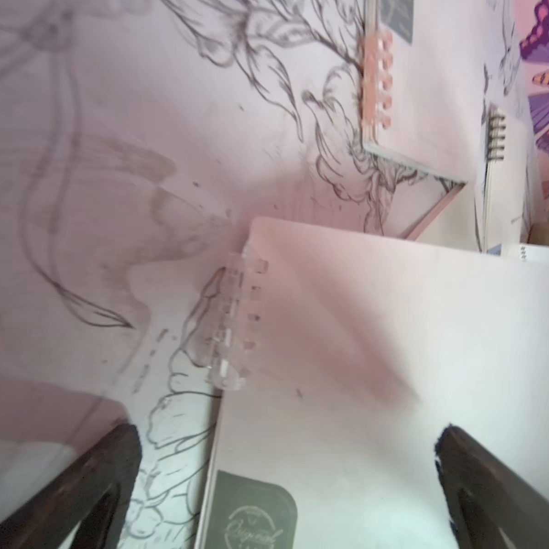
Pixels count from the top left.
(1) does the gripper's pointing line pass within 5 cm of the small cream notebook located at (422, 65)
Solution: no
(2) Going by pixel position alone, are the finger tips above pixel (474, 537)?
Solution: yes
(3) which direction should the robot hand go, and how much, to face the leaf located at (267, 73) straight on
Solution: 0.9 cm to the left, then 9.8 cm up
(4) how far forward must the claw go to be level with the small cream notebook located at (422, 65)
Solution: about 16.8 cm
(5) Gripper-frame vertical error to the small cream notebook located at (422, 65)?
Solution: 10.8 cm up
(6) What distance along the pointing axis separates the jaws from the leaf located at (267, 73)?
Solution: about 8.0 cm
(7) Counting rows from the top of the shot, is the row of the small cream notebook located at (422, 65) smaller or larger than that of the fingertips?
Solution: smaller
